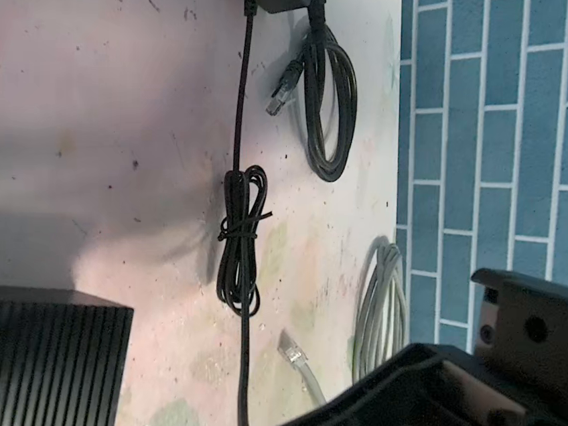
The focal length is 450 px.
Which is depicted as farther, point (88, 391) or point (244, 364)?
point (244, 364)

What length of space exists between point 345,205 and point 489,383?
0.285 m

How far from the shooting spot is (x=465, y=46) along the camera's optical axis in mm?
620

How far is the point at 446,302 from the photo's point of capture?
2.262ft

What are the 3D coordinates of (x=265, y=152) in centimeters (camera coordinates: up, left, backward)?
(3.3, 1.3, -26.7)

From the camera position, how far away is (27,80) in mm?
121

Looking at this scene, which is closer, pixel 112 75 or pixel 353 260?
pixel 112 75

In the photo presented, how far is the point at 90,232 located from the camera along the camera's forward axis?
147 millimetres

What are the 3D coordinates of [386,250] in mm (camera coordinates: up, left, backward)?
(-40, -110, -535)

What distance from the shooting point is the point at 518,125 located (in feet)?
2.016

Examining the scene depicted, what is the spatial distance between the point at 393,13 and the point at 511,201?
0.273 meters

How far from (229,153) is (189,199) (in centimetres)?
4.0

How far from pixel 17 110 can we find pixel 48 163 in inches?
0.70

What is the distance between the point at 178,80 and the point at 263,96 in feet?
0.261

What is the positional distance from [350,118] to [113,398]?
0.301 m

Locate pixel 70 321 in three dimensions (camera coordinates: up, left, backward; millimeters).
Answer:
(-27, 56, -111)

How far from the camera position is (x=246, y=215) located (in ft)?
0.736

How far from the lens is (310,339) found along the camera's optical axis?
0.356 metres

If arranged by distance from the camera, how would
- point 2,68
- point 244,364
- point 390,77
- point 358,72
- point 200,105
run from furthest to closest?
point 390,77, point 358,72, point 244,364, point 200,105, point 2,68

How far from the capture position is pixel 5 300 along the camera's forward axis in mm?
95

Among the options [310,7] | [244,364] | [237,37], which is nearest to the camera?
[237,37]

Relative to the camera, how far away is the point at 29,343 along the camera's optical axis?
10.0 cm

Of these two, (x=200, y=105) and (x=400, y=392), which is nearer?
(x=400, y=392)
